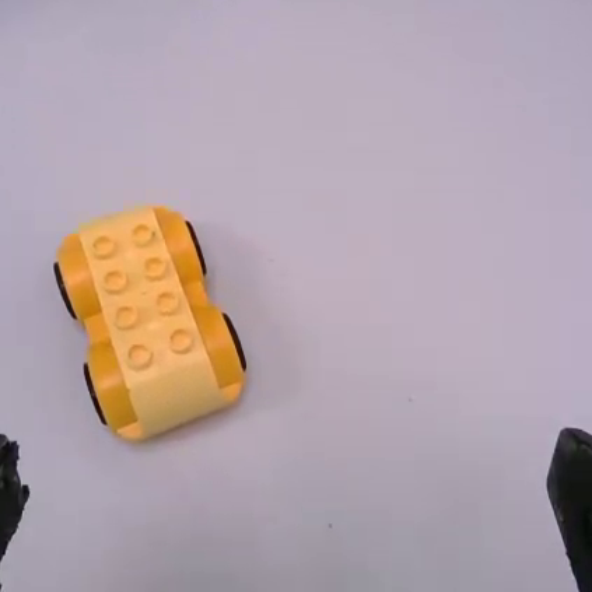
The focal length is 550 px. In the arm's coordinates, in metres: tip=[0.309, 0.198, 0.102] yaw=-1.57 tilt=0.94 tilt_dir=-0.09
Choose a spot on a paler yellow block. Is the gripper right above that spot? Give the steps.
Paler yellow block: at (165, 361)
Where the gripper would land: (249, 511)
Offset right in the picture ~ -0.034 m
Offset up in the picture ~ 0.048 m
Picture right, in the arm's axes = (cos(yaw), sin(yaw)) = (cos(-1.57), sin(-1.57)) = (0.001, -1.000)
Picture up, in the arm's axes = (-sin(yaw), cos(yaw)) = (1.000, 0.001)
Move = offset right * picture right + offset up * picture up = -0.034 * (0.001, -1.000) + 0.048 * (1.000, 0.001) = (0.048, 0.034) m
New position = tip + move = (0.309, 0.198) + (0.048, 0.034) = (0.357, 0.232) m
Distance to move = sqrt(0.048**2 + 0.034**2) = 0.059 m
Lined up (within 0.02 m)? 0.059 >= 0.02, so no
